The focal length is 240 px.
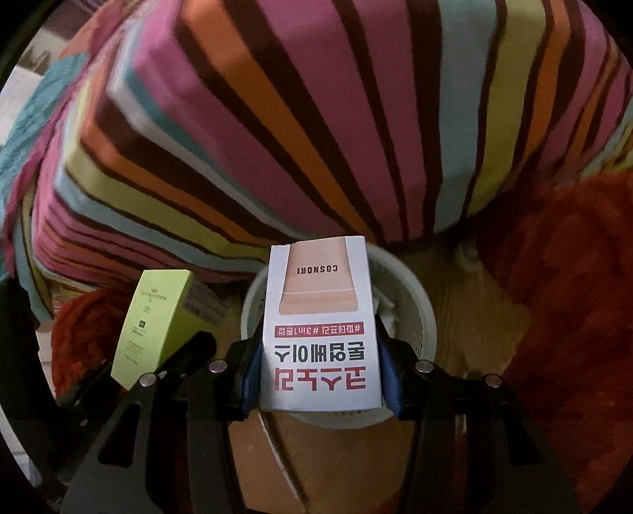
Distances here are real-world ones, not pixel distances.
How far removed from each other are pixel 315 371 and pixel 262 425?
64.5 cm

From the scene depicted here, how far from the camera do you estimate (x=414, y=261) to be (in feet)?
1.586

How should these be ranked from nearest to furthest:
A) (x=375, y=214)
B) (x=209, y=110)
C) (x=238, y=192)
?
(x=209, y=110) < (x=238, y=192) < (x=375, y=214)

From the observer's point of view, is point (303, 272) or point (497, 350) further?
point (497, 350)

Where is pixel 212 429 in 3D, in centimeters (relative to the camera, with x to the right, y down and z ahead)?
(-2.7, 4.2, 4.5)

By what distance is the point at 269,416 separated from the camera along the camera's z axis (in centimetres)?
54.6

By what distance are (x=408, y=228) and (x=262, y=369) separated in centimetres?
20.7

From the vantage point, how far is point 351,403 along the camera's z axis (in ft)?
0.240

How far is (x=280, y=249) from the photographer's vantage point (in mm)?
116

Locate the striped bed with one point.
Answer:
(317, 119)

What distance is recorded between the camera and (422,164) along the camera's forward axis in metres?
0.138

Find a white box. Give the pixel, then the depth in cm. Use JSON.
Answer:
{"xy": [321, 328], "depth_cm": 9.1}

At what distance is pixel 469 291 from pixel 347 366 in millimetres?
476

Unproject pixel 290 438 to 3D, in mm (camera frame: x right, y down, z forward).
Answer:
(-84, 490, 525)

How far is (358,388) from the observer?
2.99 inches

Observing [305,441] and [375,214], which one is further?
[305,441]

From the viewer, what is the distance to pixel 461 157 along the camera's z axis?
0.133m

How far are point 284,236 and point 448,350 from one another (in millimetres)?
448

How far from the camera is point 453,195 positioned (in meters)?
0.181

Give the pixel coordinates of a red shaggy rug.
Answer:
(574, 297)
